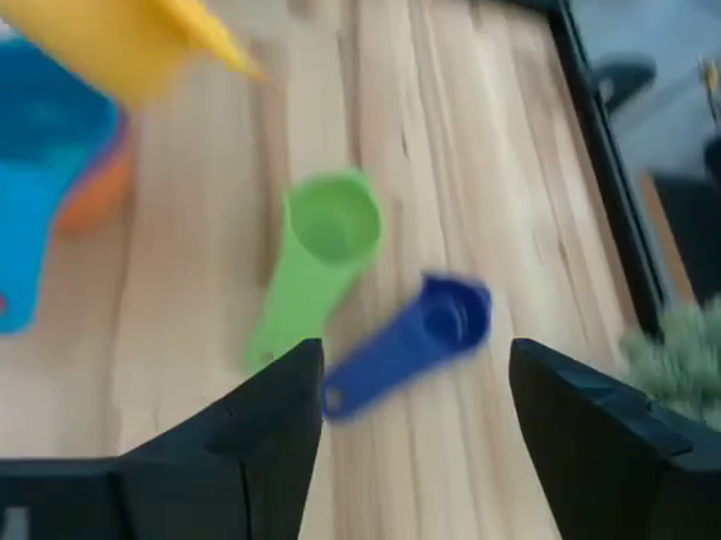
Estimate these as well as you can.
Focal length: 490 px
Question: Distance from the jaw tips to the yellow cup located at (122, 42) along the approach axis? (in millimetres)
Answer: 77

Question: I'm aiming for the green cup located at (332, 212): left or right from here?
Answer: left

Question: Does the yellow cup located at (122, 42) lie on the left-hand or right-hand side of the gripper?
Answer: left

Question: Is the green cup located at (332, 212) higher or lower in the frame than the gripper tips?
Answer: higher

